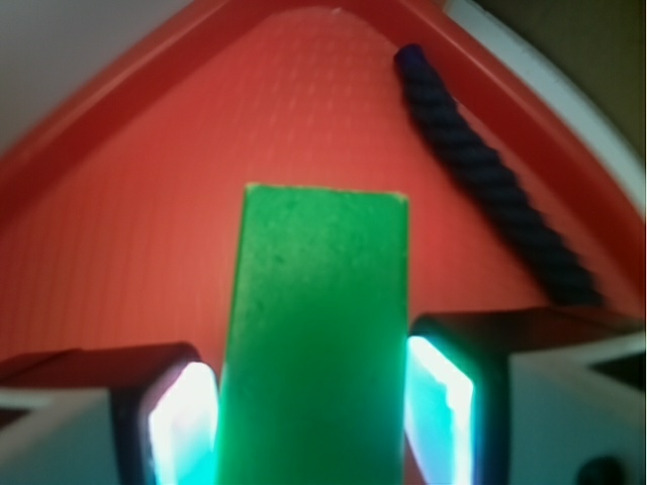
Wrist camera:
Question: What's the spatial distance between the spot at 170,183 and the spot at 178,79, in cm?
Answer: Around 5.1 cm.

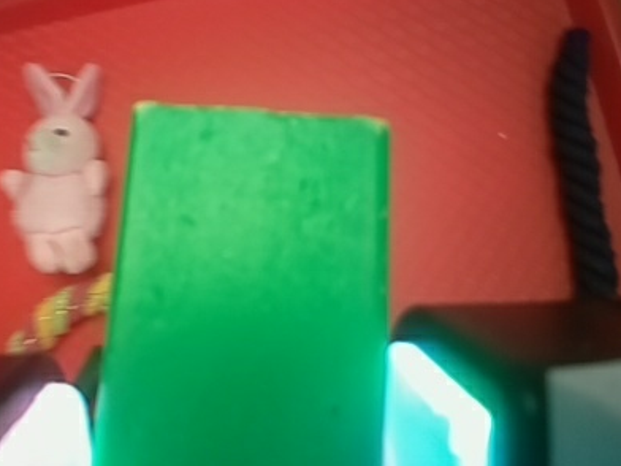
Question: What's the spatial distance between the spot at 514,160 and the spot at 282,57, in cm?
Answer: Around 12.7 cm.

